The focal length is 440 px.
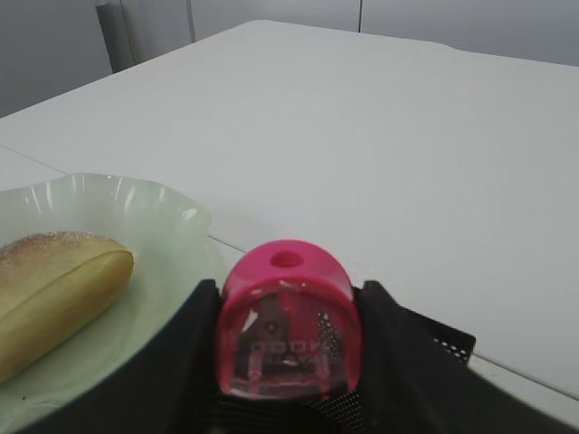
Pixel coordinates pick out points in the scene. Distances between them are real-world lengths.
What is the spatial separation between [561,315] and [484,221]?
0.342 feet

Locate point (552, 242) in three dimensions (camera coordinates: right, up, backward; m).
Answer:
(0.208, -0.035, -0.357)

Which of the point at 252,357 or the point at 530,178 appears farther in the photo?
the point at 530,178

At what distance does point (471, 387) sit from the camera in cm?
7.1

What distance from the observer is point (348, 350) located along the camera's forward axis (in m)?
0.105

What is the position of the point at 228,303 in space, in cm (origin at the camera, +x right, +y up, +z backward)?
(-1.4, -2.4, -10.1)

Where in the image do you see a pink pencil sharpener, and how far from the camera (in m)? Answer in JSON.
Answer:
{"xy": [288, 324], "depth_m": 0.101}

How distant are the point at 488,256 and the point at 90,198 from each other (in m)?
0.315

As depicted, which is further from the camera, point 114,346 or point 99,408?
point 114,346

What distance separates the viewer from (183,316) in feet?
0.316

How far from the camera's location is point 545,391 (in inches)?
10.01

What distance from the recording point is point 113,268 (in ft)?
0.950

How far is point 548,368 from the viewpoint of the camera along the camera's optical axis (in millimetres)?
266

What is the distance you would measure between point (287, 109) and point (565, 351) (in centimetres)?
41.7

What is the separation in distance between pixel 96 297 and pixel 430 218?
0.270 meters

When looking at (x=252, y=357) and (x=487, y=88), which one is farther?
(x=487, y=88)

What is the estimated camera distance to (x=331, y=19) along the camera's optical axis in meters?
0.955

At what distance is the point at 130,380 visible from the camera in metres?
0.074
